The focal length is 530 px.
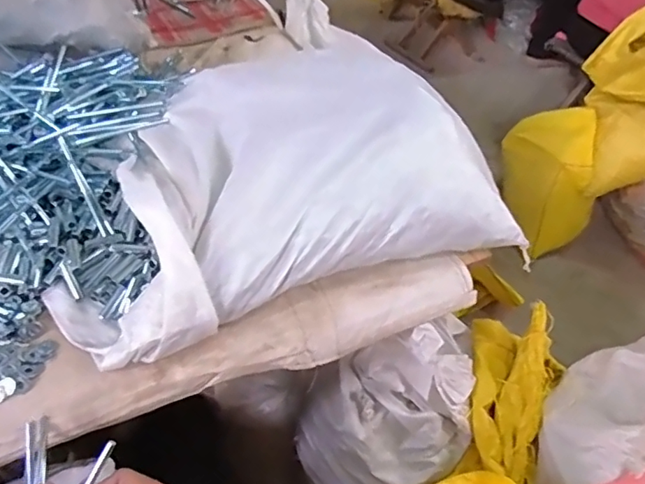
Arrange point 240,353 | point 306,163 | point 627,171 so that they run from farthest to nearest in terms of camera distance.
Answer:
point 627,171
point 306,163
point 240,353

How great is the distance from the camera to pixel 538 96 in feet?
6.286

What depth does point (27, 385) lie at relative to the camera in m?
0.533

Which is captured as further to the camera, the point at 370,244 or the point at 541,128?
the point at 541,128

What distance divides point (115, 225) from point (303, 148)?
255 millimetres

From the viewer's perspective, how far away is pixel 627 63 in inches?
48.15

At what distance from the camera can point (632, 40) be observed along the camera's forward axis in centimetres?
119.7

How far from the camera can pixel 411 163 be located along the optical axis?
64.7 centimetres

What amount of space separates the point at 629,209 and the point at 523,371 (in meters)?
0.860

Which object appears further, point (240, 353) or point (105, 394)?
point (240, 353)

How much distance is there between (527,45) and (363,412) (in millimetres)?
2004

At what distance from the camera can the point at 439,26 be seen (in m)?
2.134

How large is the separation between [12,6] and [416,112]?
526 mm

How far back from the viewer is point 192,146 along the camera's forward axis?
0.688 metres

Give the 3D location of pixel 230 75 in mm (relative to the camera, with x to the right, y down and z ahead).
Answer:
(-138, -247, 800)

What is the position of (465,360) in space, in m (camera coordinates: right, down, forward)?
(0.210, 0.175, 0.767)

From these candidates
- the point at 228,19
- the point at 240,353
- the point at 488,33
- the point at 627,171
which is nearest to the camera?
the point at 240,353

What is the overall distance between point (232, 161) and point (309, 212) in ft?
0.432

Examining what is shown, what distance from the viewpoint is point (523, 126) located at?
150.2 cm

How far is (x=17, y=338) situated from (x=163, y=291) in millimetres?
177

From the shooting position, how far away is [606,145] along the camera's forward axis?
52.40 inches

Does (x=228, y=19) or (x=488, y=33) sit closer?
(x=228, y=19)

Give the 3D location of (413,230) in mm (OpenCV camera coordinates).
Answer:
(111, -13, 649)
